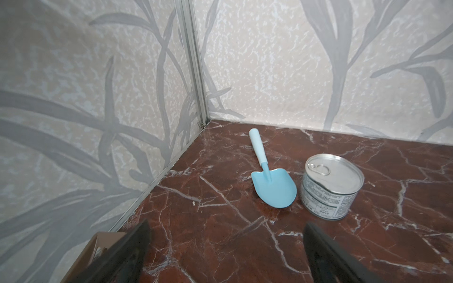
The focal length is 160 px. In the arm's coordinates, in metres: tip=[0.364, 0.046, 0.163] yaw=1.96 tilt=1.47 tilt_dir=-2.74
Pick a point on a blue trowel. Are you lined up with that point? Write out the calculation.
Blue trowel: at (272, 186)
Going straight down, the gripper lands: below the picture
Gap right in the picture ≈ 0.080 m
Gap up in the picture ≈ 0.156 m
Picture right, in the arm's axes = (cos(yaw), sin(yaw)) = (cos(1.96), sin(1.96)) = (-0.379, 0.925)
Picture up, in the arm's axes = (-sin(yaw), cos(yaw)) = (-0.925, -0.379)
Move = gap right × picture right + gap up × picture up = 0.080 × (-0.379, 0.925) + 0.156 × (-0.925, -0.379) = (-0.175, 0.015) m
Goal = tip + move = (0.364, 0.046) + (-0.175, 0.015) = (0.189, 0.061) m
Distance to move = √((-0.175)² + 0.015²) = 0.176 m
Lined up (within 0.02 m)? 0.176 ≥ 0.02, so no
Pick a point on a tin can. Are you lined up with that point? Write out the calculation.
Tin can: at (333, 186)
Going straight down, the gripper lands: below the picture
Gap right in the picture ≈ 0.146 m
Gap up in the picture ≈ 0.099 m
Picture right, in the arm's axes = (cos(yaw), sin(yaw)) = (cos(1.96), sin(1.96)) = (-0.379, 0.925)
Picture up, in the arm's axes = (-sin(yaw), cos(yaw)) = (-0.925, -0.379)
Move = gap right × picture right + gap up × picture up = 0.146 × (-0.379, 0.925) + 0.099 × (-0.925, -0.379) = (-0.147, 0.098) m
Goal = tip + move = (0.364, 0.046) + (-0.147, 0.098) = (0.217, 0.144) m
Distance to move = √((-0.147)² + 0.098²) = 0.177 m
Lined up (within 0.02 m)? 0.177 ≥ 0.02, so no
